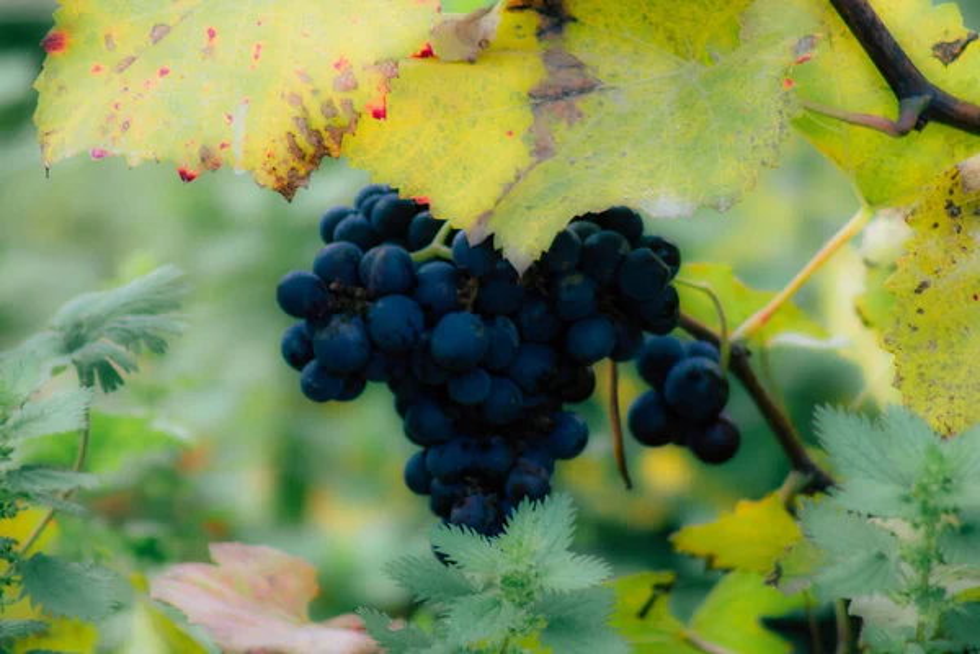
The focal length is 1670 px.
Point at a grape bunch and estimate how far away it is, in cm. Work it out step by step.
Location: (474, 339)
Edges: (288, 332), (693, 358)
Apparent span = sqrt((693 - 288)^2 + (358 - 332)^2) = 406 px
Real span ≈ 9.3 cm
Distance = focal length * real span / apparent span = 1670 * 9.3 / 406 = 38.3 cm
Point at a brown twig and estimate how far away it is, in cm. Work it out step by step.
Location: (765, 407)
Edges: (690, 316), (827, 488)
Apparent span = sqrt((827 - 690)^2 + (488 - 316)^2) = 220 px
Real span ≈ 5.5 cm
Distance = focal length * real span / apparent span = 1670 * 5.5 / 220 = 41.8 cm
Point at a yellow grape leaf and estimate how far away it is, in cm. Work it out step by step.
Location: (742, 304)
Edges: (680, 275), (827, 337)
Apparent span = sqrt((827 - 680)^2 + (337 - 275)^2) = 160 px
Real span ≈ 4.4 cm
Distance = focal length * real span / apparent span = 1670 * 4.4 / 160 = 45.9 cm
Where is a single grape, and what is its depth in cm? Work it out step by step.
Location: (696, 389)
Edges: (670, 370), (722, 407)
Apparent span = sqrt((722 - 670)^2 + (407 - 370)^2) = 64 px
Real span ≈ 1.6 cm
Distance = focal length * real span / apparent span = 1670 * 1.6 / 64 = 41.8 cm
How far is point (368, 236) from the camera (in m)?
0.394
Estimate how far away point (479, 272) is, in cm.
37.1
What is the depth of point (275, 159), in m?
0.355
